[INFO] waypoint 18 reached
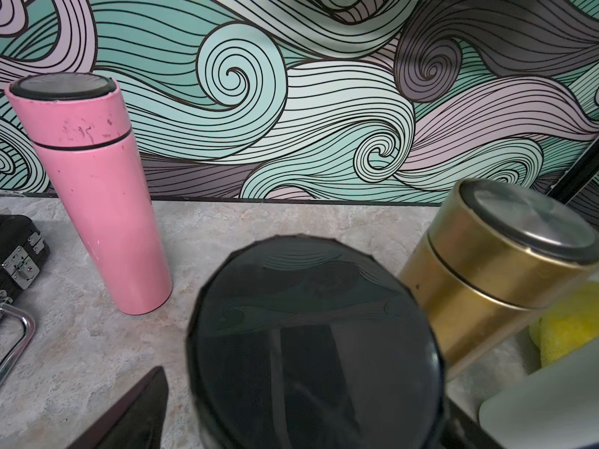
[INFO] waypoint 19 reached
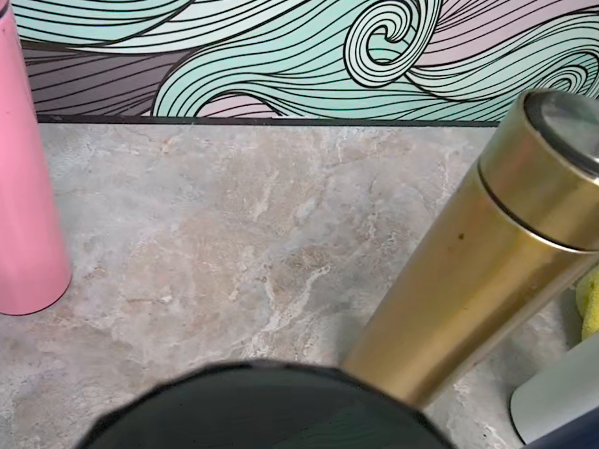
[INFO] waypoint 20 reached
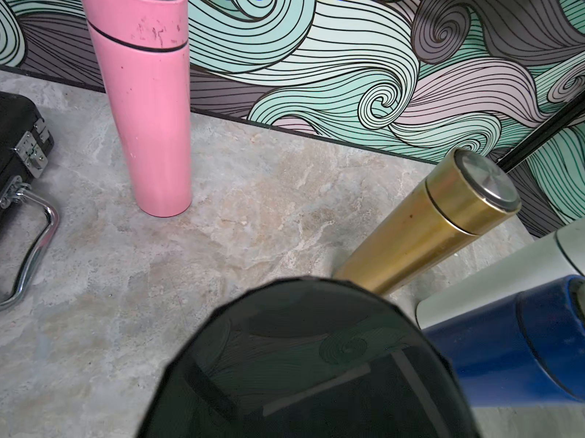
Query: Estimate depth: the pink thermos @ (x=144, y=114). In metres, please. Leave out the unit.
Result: 0.215
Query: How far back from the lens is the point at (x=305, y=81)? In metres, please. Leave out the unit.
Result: 0.476
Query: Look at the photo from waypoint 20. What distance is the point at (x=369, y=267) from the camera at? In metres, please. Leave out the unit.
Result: 0.268
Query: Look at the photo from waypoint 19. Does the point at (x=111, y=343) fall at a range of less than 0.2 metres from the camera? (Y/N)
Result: N
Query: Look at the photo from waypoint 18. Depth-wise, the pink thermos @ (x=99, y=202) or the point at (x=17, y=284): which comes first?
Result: pink thermos @ (x=99, y=202)
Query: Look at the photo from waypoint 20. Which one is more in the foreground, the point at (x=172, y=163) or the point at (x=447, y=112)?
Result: point at (x=172, y=163)
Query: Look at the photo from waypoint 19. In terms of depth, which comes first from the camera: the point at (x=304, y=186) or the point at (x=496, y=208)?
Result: point at (x=496, y=208)
